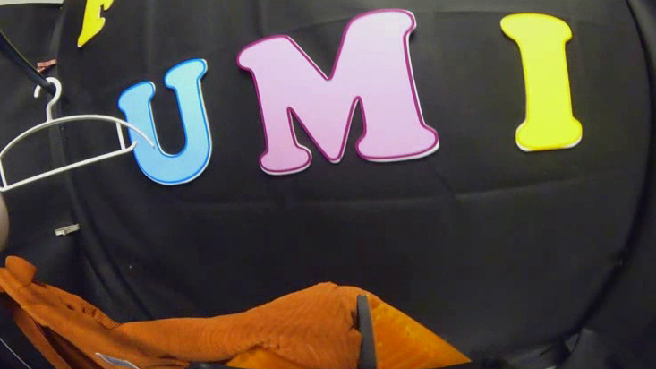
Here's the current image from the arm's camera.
How far from the camera would you say the spot at 340,124 is? Roughly is fine.
Answer: 48cm
dist the spot at 340,124 to the spot at 122,89? Roughly is fine.
Answer: 61cm
distance from the spot at 549,126 to the spot at 174,106? Roughly is fine.
Answer: 77cm
What's the distance between the spot at 337,141 and the spot at 458,305? Roughly is fine.
Answer: 50cm
Range to the spot at 458,305? Roughly is fine.
Answer: 56cm
Find the depth of the spot at 549,126. Roughly is fine.
Answer: 38cm
